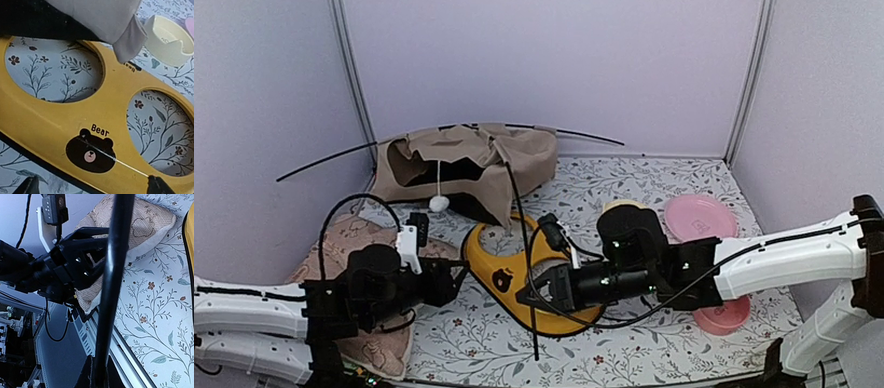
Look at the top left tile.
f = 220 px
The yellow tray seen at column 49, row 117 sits 22.4 centimetres from the camera.
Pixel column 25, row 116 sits 22.3 centimetres from the camera.
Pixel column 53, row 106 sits 23.1 centimetres from the camera.
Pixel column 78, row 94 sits 30.9 centimetres from the camera.
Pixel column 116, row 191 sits 23.8 centimetres from the camera.
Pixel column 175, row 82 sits 41.3 centimetres from the camera.
